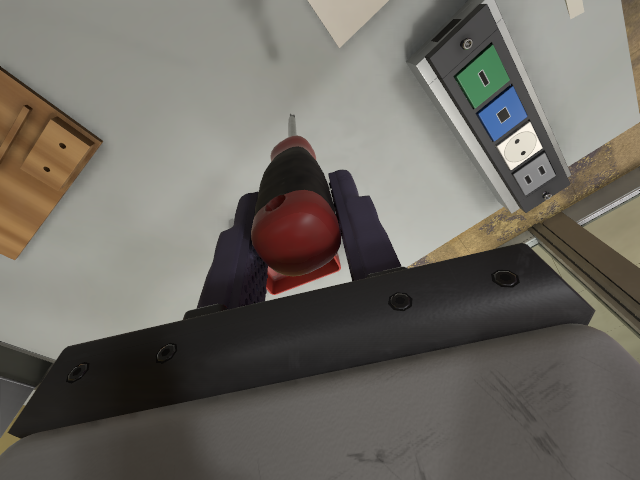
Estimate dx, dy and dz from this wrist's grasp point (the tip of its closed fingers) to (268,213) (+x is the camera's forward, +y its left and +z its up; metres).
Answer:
(-0.046, 0.007, -0.011)

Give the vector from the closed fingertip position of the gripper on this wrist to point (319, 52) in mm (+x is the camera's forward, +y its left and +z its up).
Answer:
(159, -10, 174)

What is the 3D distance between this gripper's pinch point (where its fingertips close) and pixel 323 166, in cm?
24.6

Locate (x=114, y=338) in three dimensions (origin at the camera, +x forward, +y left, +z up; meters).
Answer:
(0.071, 0.049, -0.023)

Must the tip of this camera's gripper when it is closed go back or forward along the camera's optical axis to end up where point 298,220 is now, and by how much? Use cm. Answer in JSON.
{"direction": "back", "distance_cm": 5.1}

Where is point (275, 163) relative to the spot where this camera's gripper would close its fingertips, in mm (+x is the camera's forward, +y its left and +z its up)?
(-8, 10, 16)

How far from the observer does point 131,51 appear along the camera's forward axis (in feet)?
0.97

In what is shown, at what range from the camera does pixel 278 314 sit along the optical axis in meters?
0.07

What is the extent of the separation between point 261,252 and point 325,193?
0.04 meters

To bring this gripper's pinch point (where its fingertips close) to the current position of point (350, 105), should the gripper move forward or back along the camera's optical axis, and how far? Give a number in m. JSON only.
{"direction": "forward", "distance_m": 0.192}

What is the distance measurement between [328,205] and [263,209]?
2.4cm

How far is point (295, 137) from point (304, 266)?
0.309 ft

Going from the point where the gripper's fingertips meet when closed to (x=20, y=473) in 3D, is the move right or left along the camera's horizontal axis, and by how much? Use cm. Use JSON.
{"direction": "left", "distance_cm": 3.9}

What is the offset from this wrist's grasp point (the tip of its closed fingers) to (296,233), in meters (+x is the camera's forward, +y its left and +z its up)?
(-0.050, -0.003, -0.019)

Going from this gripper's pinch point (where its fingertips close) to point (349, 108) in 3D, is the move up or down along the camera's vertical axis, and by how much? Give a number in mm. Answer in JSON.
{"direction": "up", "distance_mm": 131}

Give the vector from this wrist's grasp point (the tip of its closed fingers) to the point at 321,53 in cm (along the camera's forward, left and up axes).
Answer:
(15.9, -1.2, 17.3)

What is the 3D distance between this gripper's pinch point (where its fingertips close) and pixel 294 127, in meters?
0.10

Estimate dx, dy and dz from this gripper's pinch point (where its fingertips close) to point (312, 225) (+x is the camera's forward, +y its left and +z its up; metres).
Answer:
(-0.049, -0.008, -0.016)

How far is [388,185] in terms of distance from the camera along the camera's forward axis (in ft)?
1.34

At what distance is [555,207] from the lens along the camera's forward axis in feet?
4.48
